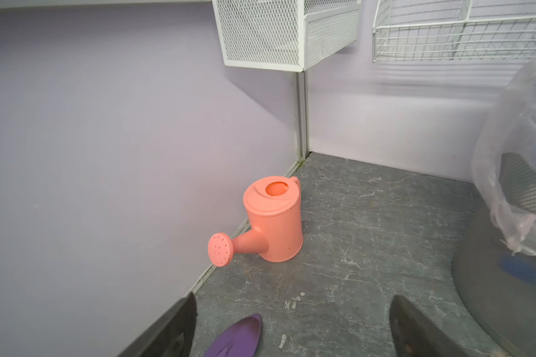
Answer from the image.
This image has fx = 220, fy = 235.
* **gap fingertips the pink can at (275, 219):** 0.243 m
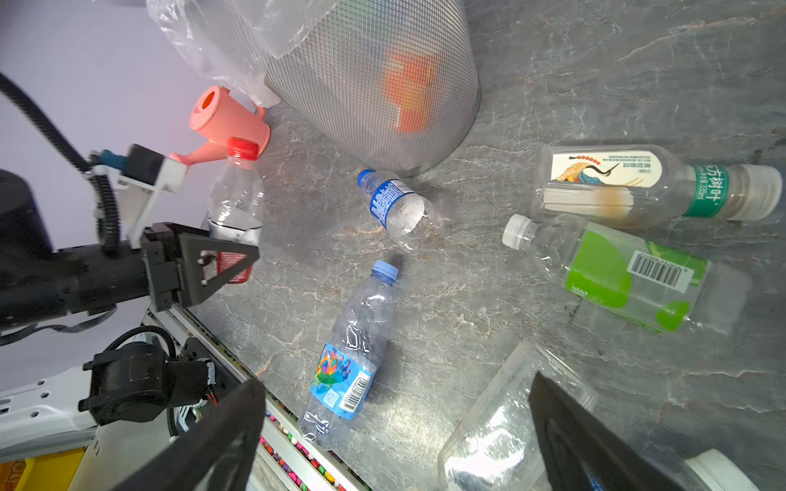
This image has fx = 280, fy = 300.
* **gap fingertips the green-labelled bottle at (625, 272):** 0.209 m
